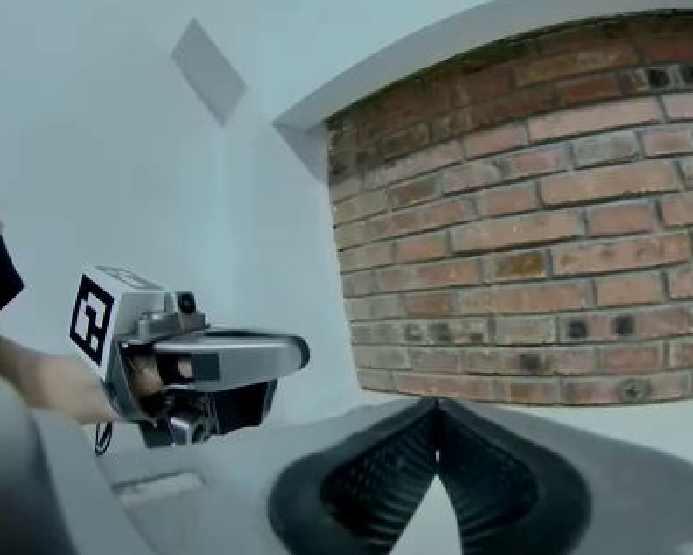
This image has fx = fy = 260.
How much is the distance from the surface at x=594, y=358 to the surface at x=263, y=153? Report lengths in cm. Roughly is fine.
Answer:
77
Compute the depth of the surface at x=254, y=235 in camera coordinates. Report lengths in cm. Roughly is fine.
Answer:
56
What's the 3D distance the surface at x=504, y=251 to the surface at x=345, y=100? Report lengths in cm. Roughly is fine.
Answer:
46
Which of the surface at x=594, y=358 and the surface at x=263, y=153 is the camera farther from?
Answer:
surface at x=263, y=153
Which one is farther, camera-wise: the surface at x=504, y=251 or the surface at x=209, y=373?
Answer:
surface at x=504, y=251
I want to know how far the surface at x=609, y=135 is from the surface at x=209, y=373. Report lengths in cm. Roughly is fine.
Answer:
58
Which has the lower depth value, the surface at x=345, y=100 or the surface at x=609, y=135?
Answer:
surface at x=609, y=135
